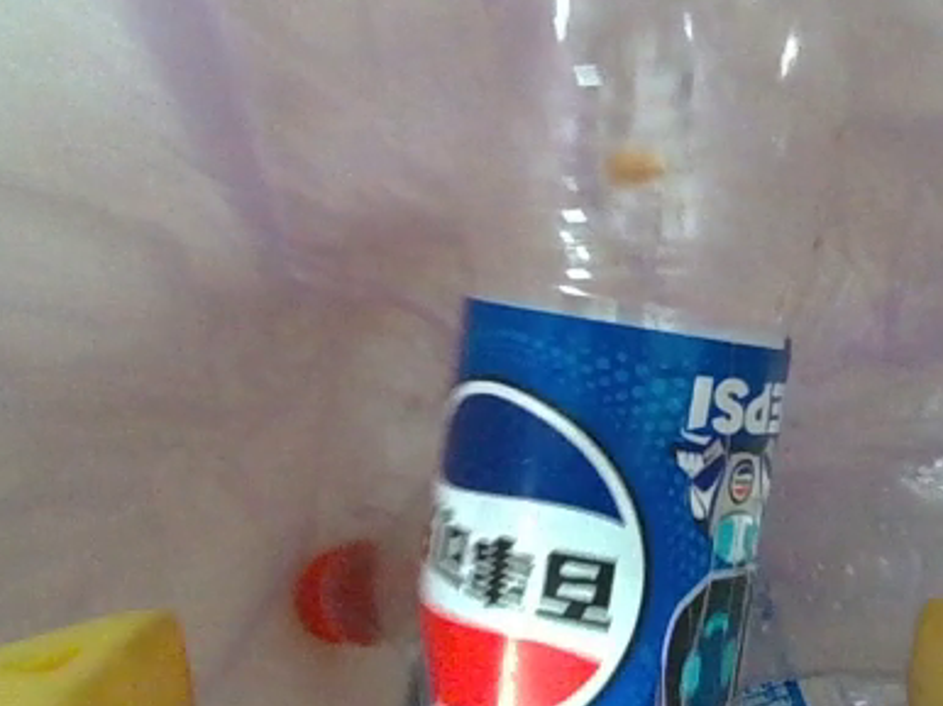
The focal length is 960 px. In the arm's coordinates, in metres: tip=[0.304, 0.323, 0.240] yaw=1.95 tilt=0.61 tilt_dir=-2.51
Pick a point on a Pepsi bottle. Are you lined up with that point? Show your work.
Pepsi bottle: pixel (599, 585)
Where the gripper would land if it went straight down: (602, 586)
Gap right in the picture ≈ 0.000 m
Gap up in the picture ≈ 0.000 m
Picture right, in the arm's axes = (cos(yaw), sin(yaw)) = (cos(1.95), sin(1.95)) = (-0.370, 0.929)
Picture up, in the arm's axes = (-sin(yaw), cos(yaw)) = (-0.929, -0.370)
Move = gap right × picture right + gap up × picture up = 0.000 × (-0.370, 0.929) + 0.000 × (-0.929, -0.370) = (0.000, 0.000) m
New position = tip + move = (0.304, 0.323) + (0.000, 0.000) = (0.304, 0.323) m
Length of the move = √(0.000² + 0.000²) = 0.000 m
Lined up (within 0.02 m)? 0.000 < 0.02, so yes
